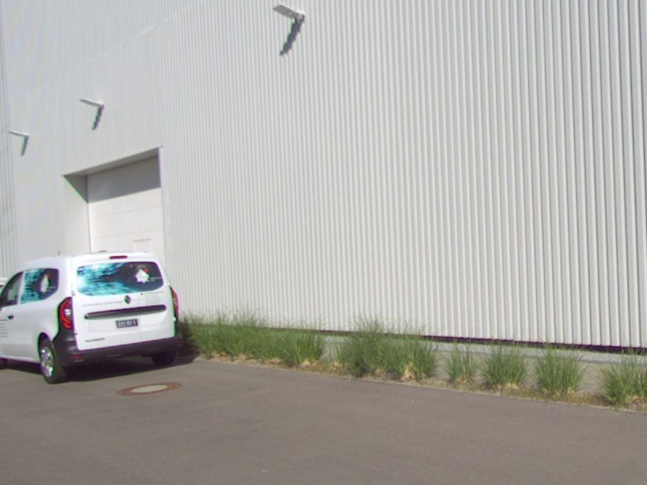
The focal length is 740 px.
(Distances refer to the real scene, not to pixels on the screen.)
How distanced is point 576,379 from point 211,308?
11550 mm

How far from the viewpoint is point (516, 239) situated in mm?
10384

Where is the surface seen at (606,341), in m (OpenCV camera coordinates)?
(3.71, 1.26, 9.20)

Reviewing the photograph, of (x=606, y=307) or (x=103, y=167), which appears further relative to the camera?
(x=103, y=167)

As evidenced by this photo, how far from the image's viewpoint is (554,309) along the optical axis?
9.86m

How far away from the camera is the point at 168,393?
995 centimetres

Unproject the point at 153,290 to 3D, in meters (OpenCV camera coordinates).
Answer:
(-2.44, 0.70, 11.58)

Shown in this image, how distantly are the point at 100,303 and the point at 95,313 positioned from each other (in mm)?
142

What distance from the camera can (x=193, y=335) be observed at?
511 inches

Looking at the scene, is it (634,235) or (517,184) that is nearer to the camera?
(634,235)

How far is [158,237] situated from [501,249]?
12.3 metres

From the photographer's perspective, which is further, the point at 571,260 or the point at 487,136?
the point at 487,136

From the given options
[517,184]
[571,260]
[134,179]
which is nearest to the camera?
[571,260]

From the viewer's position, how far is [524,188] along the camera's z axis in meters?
10.3

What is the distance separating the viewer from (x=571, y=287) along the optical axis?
965 cm

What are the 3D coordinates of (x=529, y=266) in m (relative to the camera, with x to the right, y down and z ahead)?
(2.95, 0.32, 10.23)

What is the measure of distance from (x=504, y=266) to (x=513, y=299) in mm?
499

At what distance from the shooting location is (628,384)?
6401 millimetres

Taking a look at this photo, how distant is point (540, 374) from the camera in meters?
7.35

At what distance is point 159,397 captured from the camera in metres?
9.45

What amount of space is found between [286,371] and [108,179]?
47.0 ft

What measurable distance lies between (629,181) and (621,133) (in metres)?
0.60

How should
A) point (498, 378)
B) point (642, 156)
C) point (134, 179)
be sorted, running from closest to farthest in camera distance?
point (498, 378)
point (642, 156)
point (134, 179)
